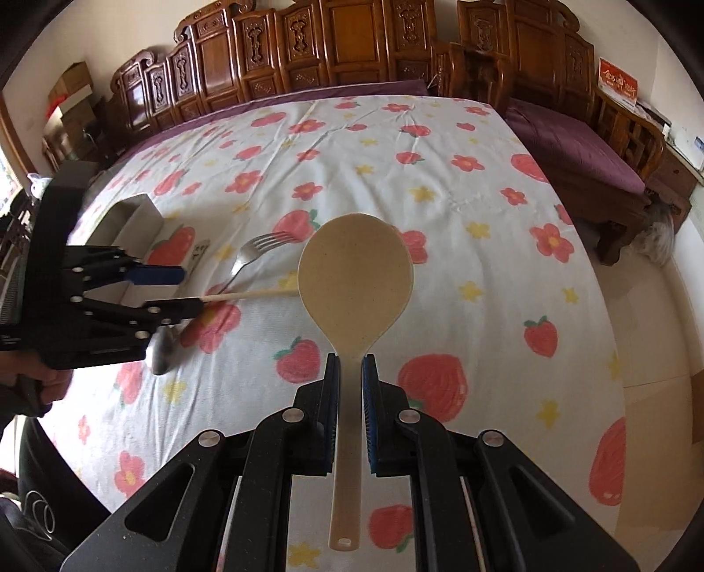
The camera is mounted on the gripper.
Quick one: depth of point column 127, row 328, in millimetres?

Close to 135 millimetres.

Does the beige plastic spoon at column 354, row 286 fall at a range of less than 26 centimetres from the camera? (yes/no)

Yes.

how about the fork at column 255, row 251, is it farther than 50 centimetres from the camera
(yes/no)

No.

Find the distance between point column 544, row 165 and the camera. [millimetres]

Roughly 534 millimetres from the viewpoint.

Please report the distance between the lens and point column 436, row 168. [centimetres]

I'd estimate 30.0 centimetres.

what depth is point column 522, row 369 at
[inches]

Close to 6.5 inches.

